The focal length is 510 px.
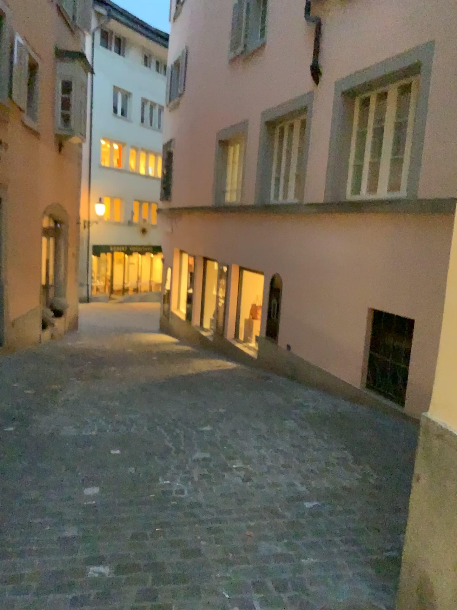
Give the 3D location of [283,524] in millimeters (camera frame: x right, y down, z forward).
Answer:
(307, 1245, 2805)

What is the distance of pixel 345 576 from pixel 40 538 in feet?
5.01

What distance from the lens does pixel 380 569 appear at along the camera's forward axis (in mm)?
2387

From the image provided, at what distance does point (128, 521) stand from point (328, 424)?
97.4 inches

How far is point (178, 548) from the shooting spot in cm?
255

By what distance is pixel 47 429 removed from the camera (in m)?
4.47

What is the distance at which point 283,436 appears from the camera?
14.4 feet

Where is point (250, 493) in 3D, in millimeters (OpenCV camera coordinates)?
(141, 1229, 3207)

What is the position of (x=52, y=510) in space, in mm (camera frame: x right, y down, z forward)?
(-1010, 1219, 2930)

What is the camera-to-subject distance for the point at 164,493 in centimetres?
319

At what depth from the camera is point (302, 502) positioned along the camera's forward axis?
10.1 feet

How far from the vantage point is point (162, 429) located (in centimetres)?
456

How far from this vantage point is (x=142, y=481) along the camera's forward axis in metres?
3.37

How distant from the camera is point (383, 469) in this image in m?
3.68
